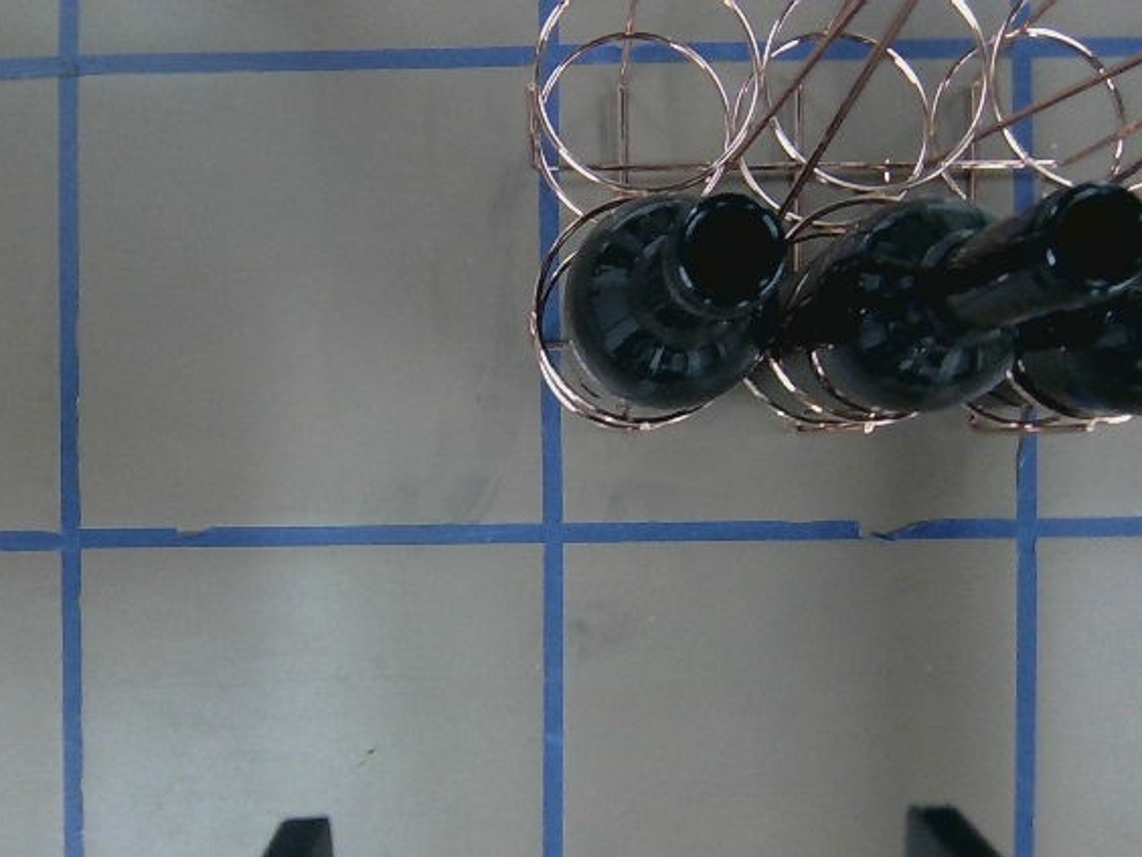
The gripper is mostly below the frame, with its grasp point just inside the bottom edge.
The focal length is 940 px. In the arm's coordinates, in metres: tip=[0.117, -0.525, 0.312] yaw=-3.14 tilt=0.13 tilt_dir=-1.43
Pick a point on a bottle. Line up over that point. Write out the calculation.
Bottle: at (675, 278)
Where the gripper would land: (582, 624)
Offset right in the picture ≈ 0.019 m
Offset up in the picture ≈ 0.109 m
Picture right, in the arm's axes = (cos(yaw), sin(yaw)) = (cos(-3.14), sin(-3.14)) = (-1.000, -0.002)
Picture up, in the arm's axes = (-sin(yaw), cos(yaw)) = (0.002, -1.000)
Move = offset right · picture right + offset up · picture up = 0.019 · (-1.000, -0.002) + 0.109 · (0.002, -1.000) = (-0.019, -0.109) m
Target = tip + move = (0.117, -0.525) + (-0.019, -0.109) = (0.098, -0.634) m
Distance to move = √((-0.019)² + (-0.109)²) = 0.111 m
Lined up before the move (within 0.02 m)? 0.111 ≥ 0.02, so no
